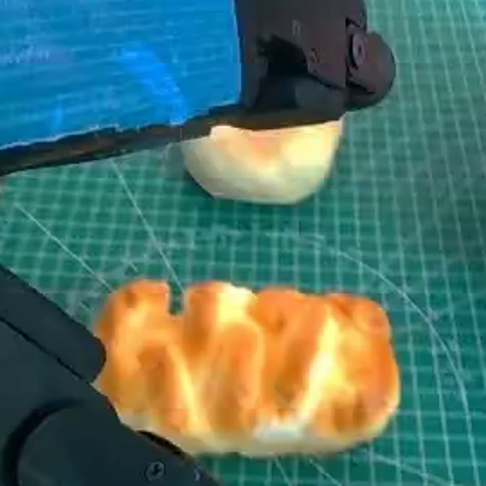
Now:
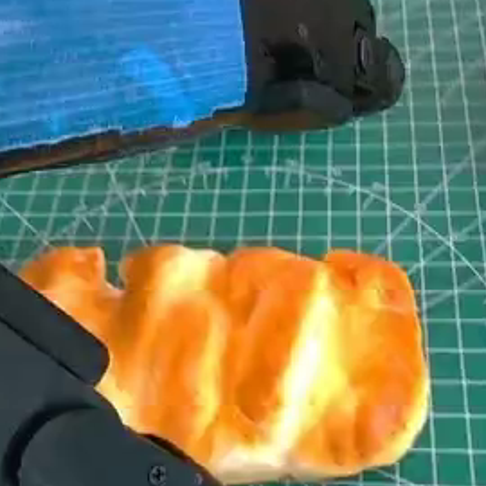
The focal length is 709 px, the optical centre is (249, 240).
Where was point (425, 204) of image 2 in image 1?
[387, 266]
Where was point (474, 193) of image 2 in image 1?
[421, 260]
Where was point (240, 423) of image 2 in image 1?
[277, 403]
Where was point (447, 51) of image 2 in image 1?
[400, 155]
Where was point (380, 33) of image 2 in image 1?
[351, 137]
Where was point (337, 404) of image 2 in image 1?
[342, 391]
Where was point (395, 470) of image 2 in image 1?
[370, 448]
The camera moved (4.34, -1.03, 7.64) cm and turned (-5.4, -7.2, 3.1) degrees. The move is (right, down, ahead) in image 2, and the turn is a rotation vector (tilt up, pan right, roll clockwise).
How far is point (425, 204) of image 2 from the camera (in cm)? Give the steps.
Match in image 1: (387, 266)
Lens distortion: small
With the camera's turn undone = (387, 266) rotated by (5.4, 7.2, -3.1) degrees = (482, 189)
Parallax in x = 482 - 425 = 57 px
Pixels from centre = 482 - 249 = 233 px
Depth = (focal length × move right - pixels from centre × move ahead) / parallax = (709 × 4.34 - 233 × 7.64) / 57 = (3077.06 - 1780.12) / 57 = 1296.94 / 57 = 22.8 cm
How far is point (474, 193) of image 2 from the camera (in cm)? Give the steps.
Match in image 1: (421, 260)
Lens distortion: small
With the camera's turn undone = (421, 260) rotated by (5.4, 7.2, -3.1) degrees = (518, 180)
Parallax in x = 518 - 474 = 44 px
Pixels from centre = 518 - 249 = 269 px
Depth = (focal length × move right - pixels from centre × move ahead) / parallax = (709 × 4.34 - 269 × 7.64) / 44 = (3077.06 - 2055.16) / 44 = 1021.9 / 44 = 23.2 cm
